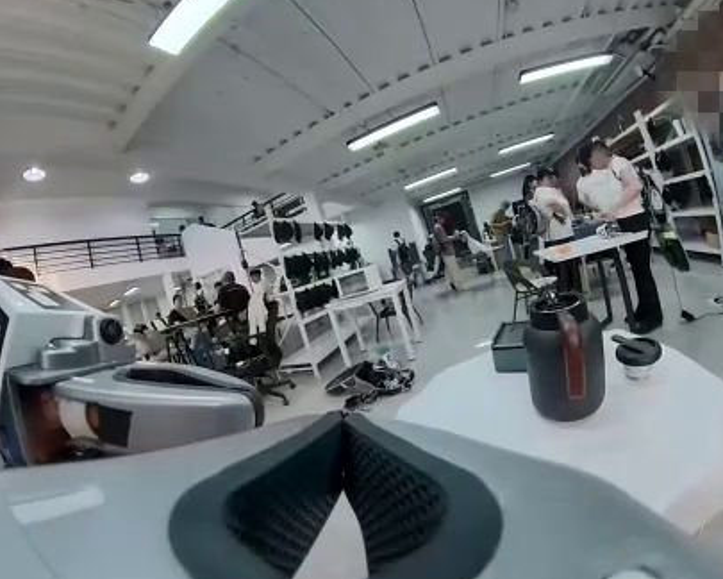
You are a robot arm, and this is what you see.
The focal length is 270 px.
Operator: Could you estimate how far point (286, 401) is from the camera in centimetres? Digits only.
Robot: 245
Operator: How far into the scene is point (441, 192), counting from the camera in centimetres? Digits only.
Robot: 554
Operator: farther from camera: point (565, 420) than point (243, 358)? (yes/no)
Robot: no
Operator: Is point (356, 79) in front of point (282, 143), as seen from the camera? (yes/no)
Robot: yes
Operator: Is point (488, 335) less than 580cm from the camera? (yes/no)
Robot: yes
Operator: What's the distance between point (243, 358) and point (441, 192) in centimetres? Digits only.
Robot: 505
